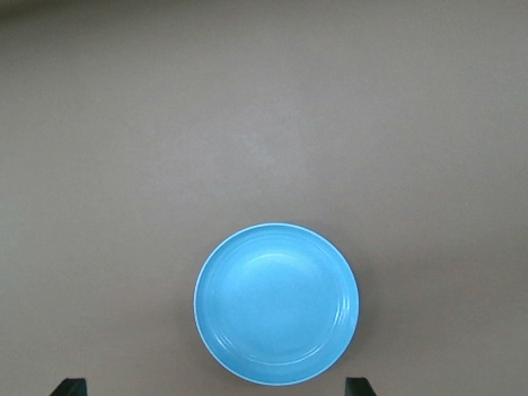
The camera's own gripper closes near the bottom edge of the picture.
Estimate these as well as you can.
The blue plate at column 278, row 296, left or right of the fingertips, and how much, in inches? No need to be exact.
Right 2 inches

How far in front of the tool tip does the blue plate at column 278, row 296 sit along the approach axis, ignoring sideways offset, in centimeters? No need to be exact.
37 centimeters

